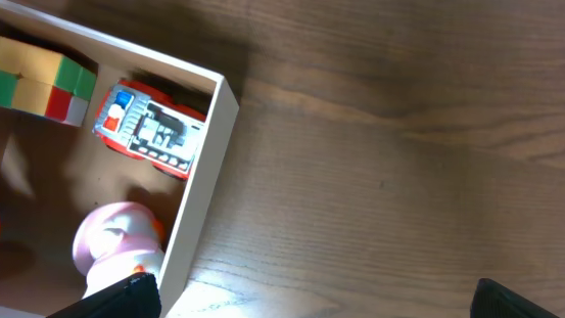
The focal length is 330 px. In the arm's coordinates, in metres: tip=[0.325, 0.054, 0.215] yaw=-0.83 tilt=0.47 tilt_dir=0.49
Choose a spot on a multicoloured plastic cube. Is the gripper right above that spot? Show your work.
Multicoloured plastic cube: pixel (40, 84)
Spot straight below the gripper: (282, 224)
Gap right in the image ~ -0.183 m
Gap up in the image ~ 0.110 m
Image right, in the arm's axes = (cos(yaw), sin(yaw)) = (cos(-0.83), sin(-0.83)) = (0.675, -0.738)
Image up, in the arm's axes = (-sin(yaw), cos(yaw)) = (0.738, 0.675)
Move = gap right * image right + gap up * image up = -0.183 * (0.675, -0.738) + 0.110 * (0.738, 0.675) = (-0.042, 0.209) m
Goal = tip + move = (0.325, 0.054) + (-0.042, 0.209) = (0.283, 0.263) m
Distance to move = sqrt((-0.042)**2 + 0.209**2) = 0.213 m
Lined up (within 0.02 m)? 0.213 >= 0.02, so no
